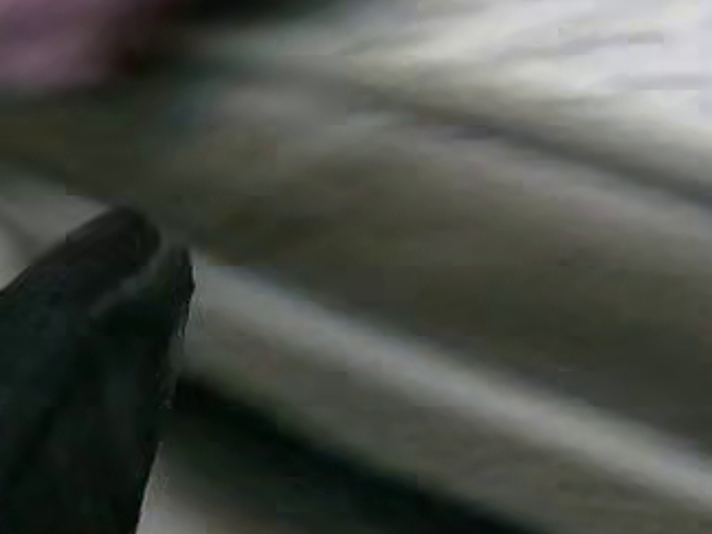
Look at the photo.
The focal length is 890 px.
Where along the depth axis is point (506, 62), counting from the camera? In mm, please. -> 191 mm
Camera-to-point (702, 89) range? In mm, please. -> 175 mm
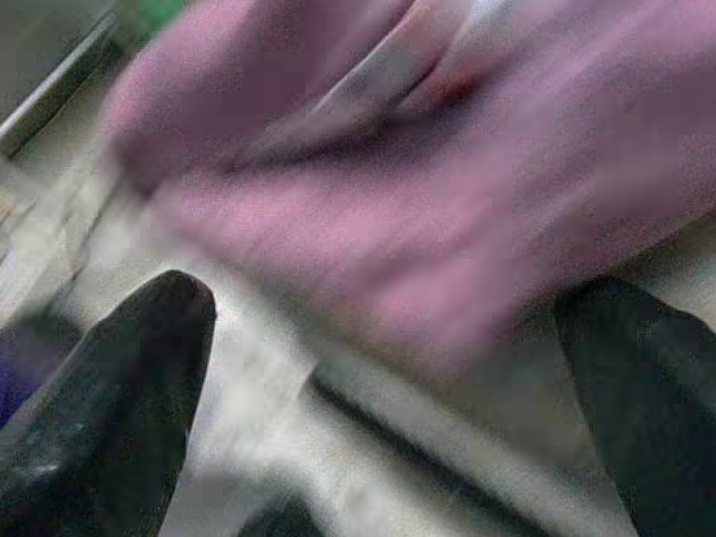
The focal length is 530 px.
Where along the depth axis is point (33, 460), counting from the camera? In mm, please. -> 53 mm
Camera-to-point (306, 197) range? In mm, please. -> 127 mm
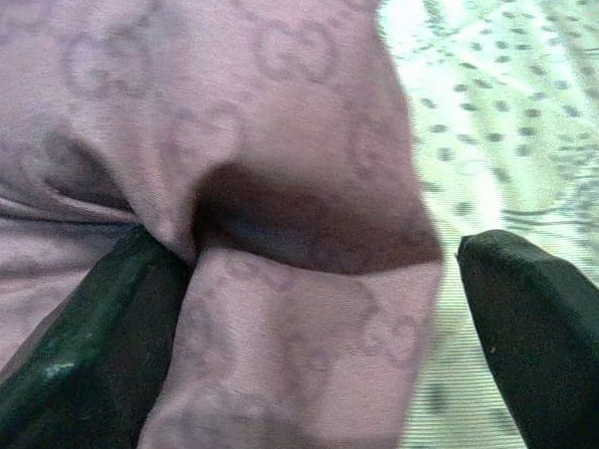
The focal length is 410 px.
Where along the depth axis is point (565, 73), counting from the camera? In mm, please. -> 191 mm
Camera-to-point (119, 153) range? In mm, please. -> 69 mm
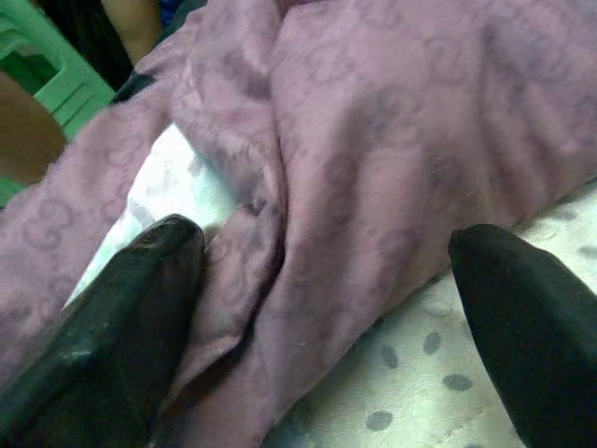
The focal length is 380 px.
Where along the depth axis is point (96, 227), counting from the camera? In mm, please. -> 118 mm
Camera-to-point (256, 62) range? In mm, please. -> 114 mm
